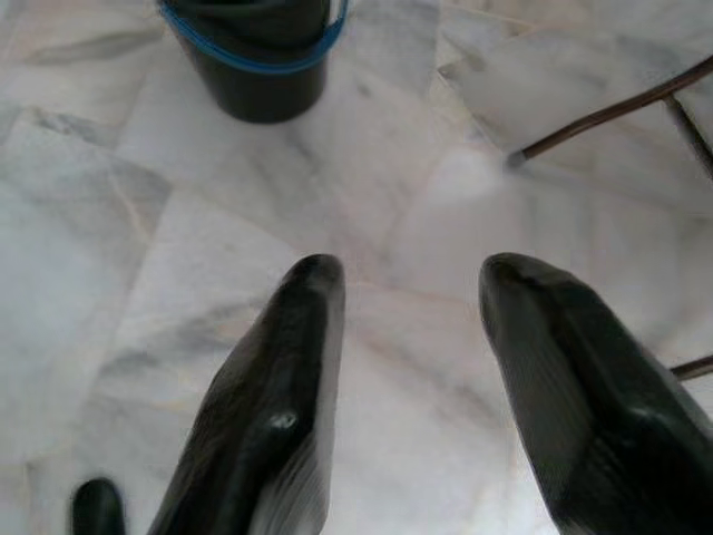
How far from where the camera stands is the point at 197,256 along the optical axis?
749 millimetres

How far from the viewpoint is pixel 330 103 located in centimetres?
85.8

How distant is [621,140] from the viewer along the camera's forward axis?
84.7 centimetres

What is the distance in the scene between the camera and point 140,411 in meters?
0.669

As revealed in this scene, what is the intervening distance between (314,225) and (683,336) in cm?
67.3

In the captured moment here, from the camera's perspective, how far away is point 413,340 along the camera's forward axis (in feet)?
2.338

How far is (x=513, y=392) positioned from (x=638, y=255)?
2.855 feet

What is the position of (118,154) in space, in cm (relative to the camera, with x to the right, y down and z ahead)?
(-43.0, -19.0, 82.2)

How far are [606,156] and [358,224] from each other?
0.485m

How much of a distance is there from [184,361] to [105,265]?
0.214 meters

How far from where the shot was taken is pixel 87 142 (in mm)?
829

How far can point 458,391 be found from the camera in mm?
691

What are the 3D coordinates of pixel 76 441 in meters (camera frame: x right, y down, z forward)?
(-0.405, 0.266, 0.655)

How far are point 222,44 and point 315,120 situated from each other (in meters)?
0.272

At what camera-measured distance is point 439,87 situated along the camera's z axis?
86.5cm

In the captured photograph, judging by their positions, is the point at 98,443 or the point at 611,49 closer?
the point at 98,443

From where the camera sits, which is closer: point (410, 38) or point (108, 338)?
point (108, 338)

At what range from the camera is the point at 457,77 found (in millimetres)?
871

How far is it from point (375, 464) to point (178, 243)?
1.543ft

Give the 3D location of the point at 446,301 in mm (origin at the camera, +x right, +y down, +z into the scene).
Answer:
(148, 69, 740)
